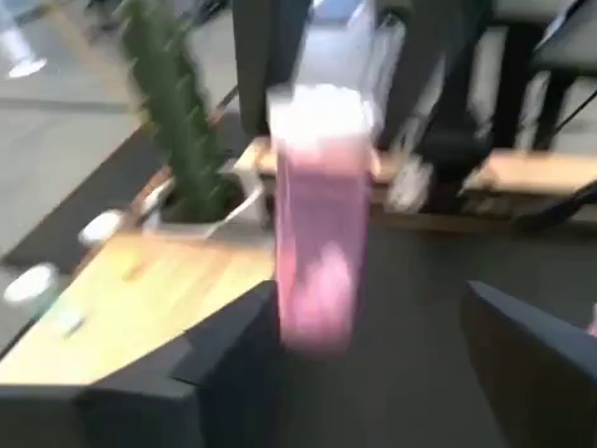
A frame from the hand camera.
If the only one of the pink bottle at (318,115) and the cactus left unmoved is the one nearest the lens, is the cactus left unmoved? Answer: no
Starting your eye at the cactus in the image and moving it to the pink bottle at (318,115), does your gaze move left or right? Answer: right
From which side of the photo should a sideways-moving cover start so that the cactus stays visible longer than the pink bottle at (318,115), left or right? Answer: right
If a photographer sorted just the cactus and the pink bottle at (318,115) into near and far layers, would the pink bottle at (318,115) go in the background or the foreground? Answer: the foreground
